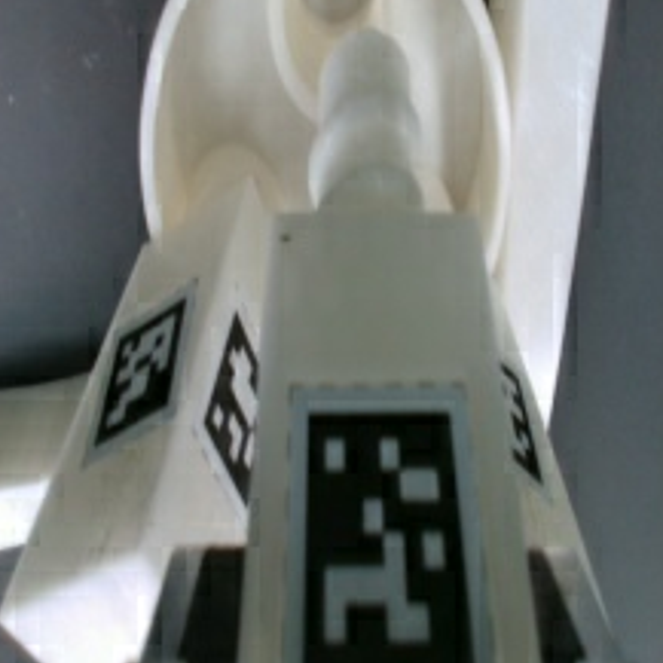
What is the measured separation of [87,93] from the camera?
153 millimetres

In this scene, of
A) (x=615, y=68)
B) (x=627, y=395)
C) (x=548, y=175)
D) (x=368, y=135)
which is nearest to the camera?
(x=368, y=135)

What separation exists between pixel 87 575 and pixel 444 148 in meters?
0.117

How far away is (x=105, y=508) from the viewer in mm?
100

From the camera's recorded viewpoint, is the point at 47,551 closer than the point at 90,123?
Yes

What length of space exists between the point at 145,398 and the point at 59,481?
2.2 cm

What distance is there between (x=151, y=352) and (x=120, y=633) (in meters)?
0.036

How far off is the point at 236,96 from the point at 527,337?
10.1 cm

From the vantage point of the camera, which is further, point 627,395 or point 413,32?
point 627,395

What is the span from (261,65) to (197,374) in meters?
0.060

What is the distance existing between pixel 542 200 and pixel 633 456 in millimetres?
143

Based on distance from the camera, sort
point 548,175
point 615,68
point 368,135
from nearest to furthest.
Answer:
point 368,135
point 548,175
point 615,68

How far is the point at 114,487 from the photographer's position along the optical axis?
0.102 metres

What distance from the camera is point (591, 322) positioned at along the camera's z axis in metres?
0.197

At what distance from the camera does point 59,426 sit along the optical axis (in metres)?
0.193

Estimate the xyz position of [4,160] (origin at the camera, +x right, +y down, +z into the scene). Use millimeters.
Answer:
(-109, -32, 162)

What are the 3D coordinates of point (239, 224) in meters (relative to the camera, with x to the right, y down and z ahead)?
(-0.024, -0.016, 0.126)

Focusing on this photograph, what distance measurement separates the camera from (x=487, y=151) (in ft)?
0.465

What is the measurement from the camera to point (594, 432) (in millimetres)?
226

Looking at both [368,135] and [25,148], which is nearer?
[368,135]

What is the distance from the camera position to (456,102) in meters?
0.145

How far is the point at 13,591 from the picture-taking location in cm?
10.2

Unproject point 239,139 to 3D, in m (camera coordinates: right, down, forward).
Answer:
(-0.028, -0.034, 0.149)
